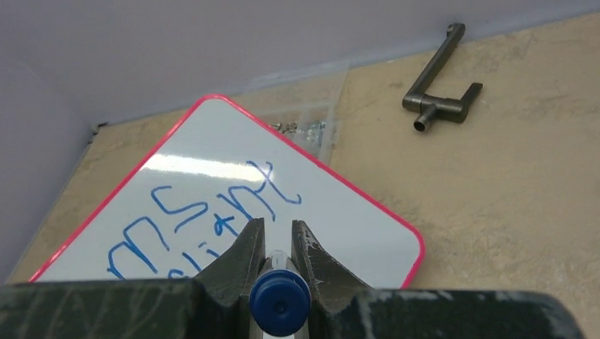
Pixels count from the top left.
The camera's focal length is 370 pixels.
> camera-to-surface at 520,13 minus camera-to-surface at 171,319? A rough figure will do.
55 cm
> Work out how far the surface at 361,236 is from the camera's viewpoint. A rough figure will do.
38 cm
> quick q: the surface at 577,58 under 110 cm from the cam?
yes
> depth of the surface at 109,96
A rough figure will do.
83 cm
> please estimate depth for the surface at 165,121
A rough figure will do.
78 cm
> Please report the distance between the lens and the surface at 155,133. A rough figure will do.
76 cm
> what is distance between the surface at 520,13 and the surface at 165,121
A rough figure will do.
68 cm
